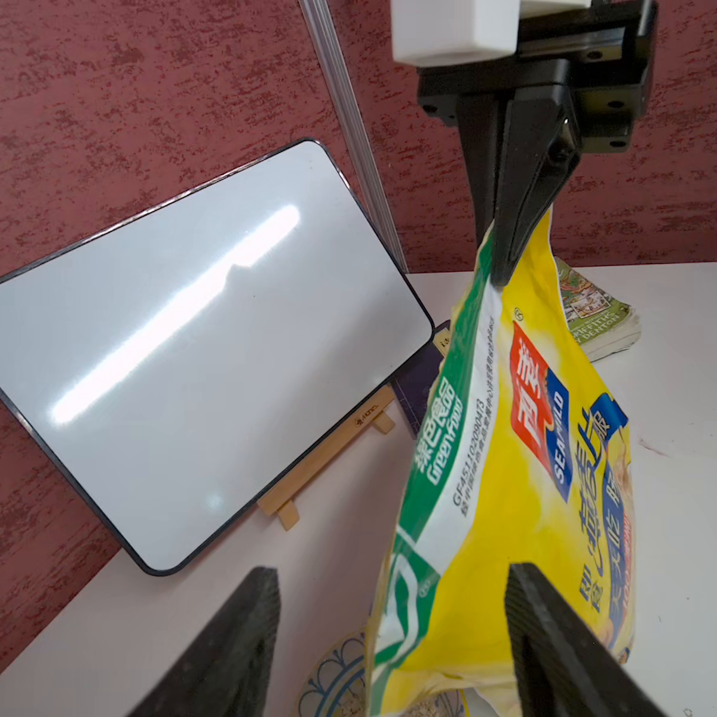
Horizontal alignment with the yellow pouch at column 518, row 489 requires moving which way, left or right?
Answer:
right
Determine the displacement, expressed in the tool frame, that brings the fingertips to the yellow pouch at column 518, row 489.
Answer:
right 0.053 m / down 0.036 m / forward 0.065 m
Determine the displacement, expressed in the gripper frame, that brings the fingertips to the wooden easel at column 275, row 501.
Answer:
left 0.124 m / down 0.232 m / forward 0.251 m
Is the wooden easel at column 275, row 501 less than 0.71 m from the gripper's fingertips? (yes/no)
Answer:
yes
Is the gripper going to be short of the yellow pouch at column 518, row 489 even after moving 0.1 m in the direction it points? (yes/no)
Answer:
no
